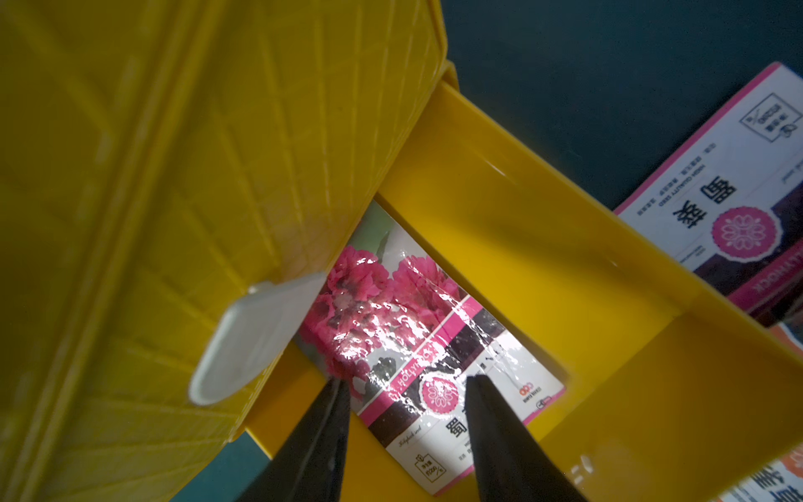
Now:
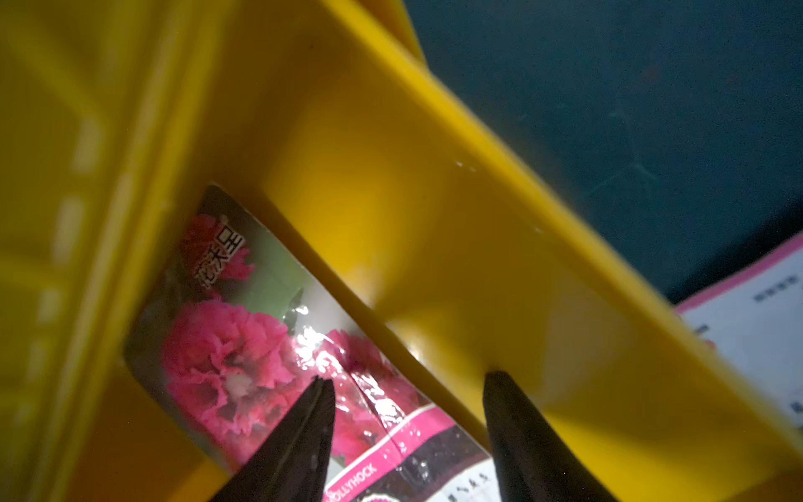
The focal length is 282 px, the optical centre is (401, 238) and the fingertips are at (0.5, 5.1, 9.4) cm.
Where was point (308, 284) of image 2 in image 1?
[393, 229]
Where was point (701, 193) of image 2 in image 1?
[605, 163]
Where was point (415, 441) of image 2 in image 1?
[457, 327]
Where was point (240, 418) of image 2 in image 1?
[342, 325]
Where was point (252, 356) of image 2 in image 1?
[354, 280]
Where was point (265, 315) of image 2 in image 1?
[365, 251]
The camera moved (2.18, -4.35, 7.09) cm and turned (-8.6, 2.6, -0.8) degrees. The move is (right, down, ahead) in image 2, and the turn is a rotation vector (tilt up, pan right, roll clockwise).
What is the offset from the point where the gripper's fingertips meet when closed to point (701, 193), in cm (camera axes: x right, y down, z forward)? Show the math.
Match in image 1: (605, 163)
Lens distortion: small
Corrected for the turn = (605, 163) rotated by (8.6, -2.6, 0.8) degrees = (597, 122)
Parallax in x = 597 - 701 = -104 px
Pixels from centre = 597 - 401 = 196 px
Depth = (focal length * move right - pixels from centre * move ahead) / parallax = (282 * 2.18 - 196 * 7.09) / (-104) = (614.76 - 1389.64) / (-104) = -774.88 / (-104) = 7.5 cm
Right of the camera = (x - centre x) * depth / focal length = (701 - 401) * 7.5 / 282 = 8.0 cm
Down from the camera = (y - centre y) * depth / focal length = (193 - 238) * 7.5 / 282 = -1.2 cm
Offset = (right, down, depth) - fingertips = (8.0, -1.2, 7.5) - (0.5, 5.1, 9.4) = (7.5, -6.3, -1.9) cm
Between the fingers? no
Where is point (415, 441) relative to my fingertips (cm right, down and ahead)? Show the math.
Match in image 1: (457, 327)
Lens distortion: small
Corrected for the turn = (457, 327) rotated by (8.6, -2.6, 0.8) degrees = (441, 282)
Parallax in y = 282 - 441 = -159 px
Pixels from centre = 282 - 238 = 44 px
Depth = (focal length * move down - pixels from centre * move ahead) / parallax = (282 * (-4.35) - 44 * 7.09) / (-159) = (-1226.7 - 311.96) / (-159) = -1538.66 / (-159) = 9.7 cm
Right of the camera: about 0.5 cm
Down from the camera: about 6.5 cm
Offset = (right, down, depth) - fingertips = (0.5, 6.5, 9.7) - (0.5, 5.1, 9.4) = (0.0, 1.4, 0.3) cm
Between the fingers? maybe
